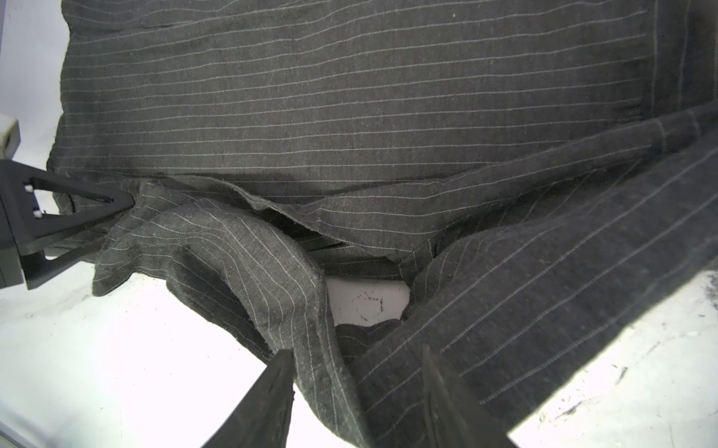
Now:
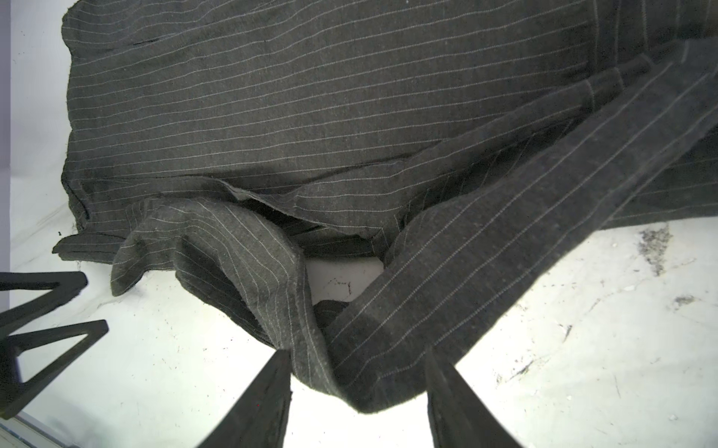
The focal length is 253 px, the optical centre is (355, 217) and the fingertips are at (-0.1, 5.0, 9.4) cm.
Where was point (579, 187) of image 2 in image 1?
[670, 230]
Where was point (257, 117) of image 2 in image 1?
[279, 120]
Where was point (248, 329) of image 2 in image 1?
[254, 351]
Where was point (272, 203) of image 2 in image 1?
[293, 216]
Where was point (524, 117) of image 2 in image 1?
[584, 151]
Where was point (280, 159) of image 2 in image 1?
[301, 167]
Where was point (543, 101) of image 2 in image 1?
[606, 137]
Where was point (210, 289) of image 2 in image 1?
[214, 305]
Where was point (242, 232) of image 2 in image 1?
[256, 247]
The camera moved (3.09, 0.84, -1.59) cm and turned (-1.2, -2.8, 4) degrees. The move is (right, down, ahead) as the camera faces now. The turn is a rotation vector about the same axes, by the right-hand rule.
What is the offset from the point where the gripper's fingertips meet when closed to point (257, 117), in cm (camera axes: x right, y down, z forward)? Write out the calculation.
In image 1: (279, 120)
Lens distortion: small
Corrected for the turn = (279, 120) rotated by (1.2, 2.8, -4) degrees = (285, 120)
Disparity in x = 285 − 257 = 28 px
Pixels from centre = 285 − 355 = -70 px
Depth = (focal length × move right − pixels from centre × move ahead) / disparity = (253 × 3.09 − (-70) × (-1.59)) / 28 = (781.77 − 111.3) / 28 = 670.47 / 28 = 23.9 cm
Right of the camera ≈ -9.3 cm
Down from the camera ≈ -8.9 cm
Offset = (right, down, depth) − fingertips = (-9.3, -8.9, 23.9) − (-0.1, 5.0, 9.4) = (-9.2, -13.9, 14.5) cm
If I closed now, would that point be between the fingertips? no
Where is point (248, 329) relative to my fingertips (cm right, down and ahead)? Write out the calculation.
In image 1: (254, 351)
Lens distortion: small
Corrected for the turn = (254, 351) rotated by (1.2, 2.8, -4) degrees = (278, 348)
Disparity in x = 278 − 248 = 30 px
Pixels from centre = 278 − 355 = -77 px
Depth = (focal length × move right − pixels from centre × move ahead) / disparity = (253 × 3.09 − (-77) × (-1.59)) / 30 = (781.77 − 122.43) / 30 = 659.34 / 30 = 22.0 cm
Right of the camera ≈ -9.3 cm
Down from the camera ≈ 9.2 cm
Offset = (right, down, depth) − fingertips = (-9.3, 9.2, 22.0) − (-0.1, 5.0, 9.4) = (-9.2, 4.2, 12.6) cm
If I closed now, would that point be between the fingertips? no
